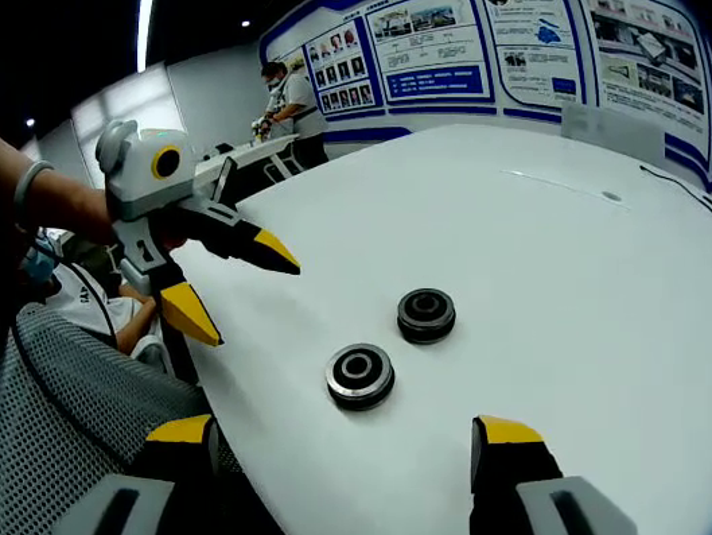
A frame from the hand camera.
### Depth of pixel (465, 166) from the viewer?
It's about 21.0 inches away.

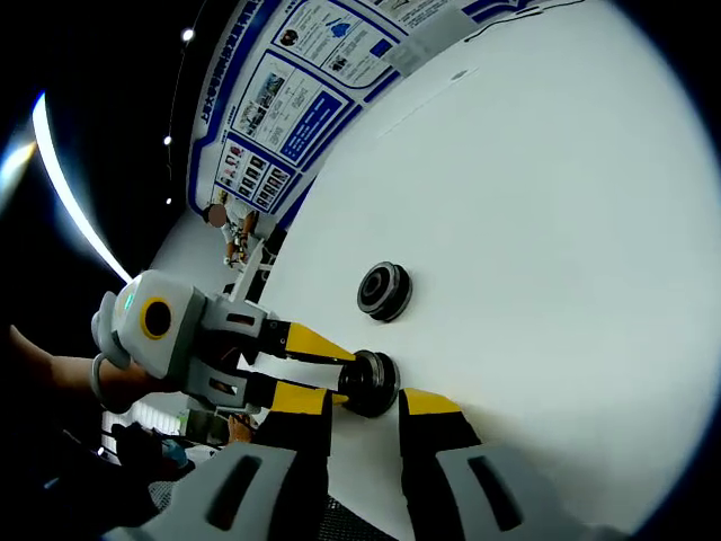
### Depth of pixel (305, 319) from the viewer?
It's about 11.8 inches away.

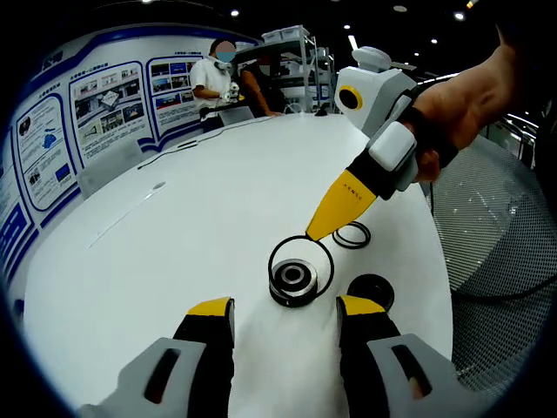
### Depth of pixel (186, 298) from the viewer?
It's about 6.2 inches away.

